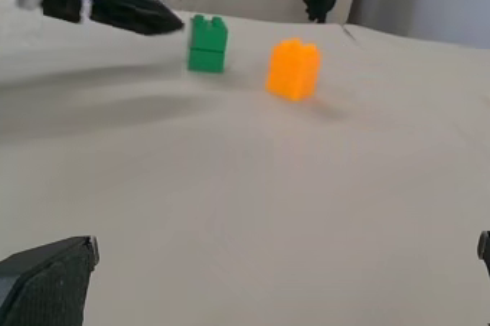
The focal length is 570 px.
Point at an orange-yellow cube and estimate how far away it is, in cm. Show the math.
Position in the image: (291, 78)
Edges: (289, 98), (298, 41)
Apparent size = √((298 - 289)² + (98 - 41)²) = 58 px
Physical size ≈ 4.6 cm
Depth = focal length · physical size / apparent size = 570 · 4.6 / 58 = 45.2 cm
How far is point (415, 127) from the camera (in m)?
0.471
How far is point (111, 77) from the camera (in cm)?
44.4
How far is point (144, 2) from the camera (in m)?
0.442
